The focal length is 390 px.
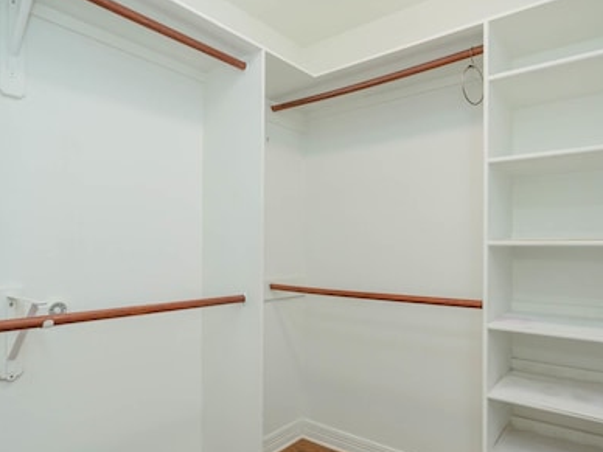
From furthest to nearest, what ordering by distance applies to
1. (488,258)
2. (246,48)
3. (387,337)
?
(387,337)
(246,48)
(488,258)

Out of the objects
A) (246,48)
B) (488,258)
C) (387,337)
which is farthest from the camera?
(387,337)

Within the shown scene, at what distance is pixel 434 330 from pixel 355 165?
1103 mm

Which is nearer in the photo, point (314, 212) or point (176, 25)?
point (176, 25)

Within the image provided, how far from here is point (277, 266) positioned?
2.51 m

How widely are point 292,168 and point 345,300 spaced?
0.95 meters

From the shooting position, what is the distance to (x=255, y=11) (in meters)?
2.34

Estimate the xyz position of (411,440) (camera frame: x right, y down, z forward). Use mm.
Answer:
(630, 1226, 2128)

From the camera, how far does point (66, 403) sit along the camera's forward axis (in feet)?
5.12

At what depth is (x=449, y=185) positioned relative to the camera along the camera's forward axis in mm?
2080

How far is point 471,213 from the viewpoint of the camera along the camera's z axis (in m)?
1.99

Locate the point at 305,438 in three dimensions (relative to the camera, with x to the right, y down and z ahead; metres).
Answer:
(0.03, 1.43, 2.54)

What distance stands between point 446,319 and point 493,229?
696 mm

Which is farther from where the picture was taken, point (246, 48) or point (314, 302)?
point (314, 302)

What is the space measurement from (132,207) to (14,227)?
448 mm

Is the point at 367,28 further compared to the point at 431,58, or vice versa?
the point at 367,28

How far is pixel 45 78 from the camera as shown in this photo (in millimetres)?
1582

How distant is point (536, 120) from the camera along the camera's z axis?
178 centimetres

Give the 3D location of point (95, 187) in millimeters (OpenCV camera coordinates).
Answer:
(-863, -158, 1701)

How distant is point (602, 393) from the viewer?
1.46m

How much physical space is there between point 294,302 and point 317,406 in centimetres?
71

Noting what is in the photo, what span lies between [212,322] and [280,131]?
1283 millimetres

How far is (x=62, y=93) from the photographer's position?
162cm
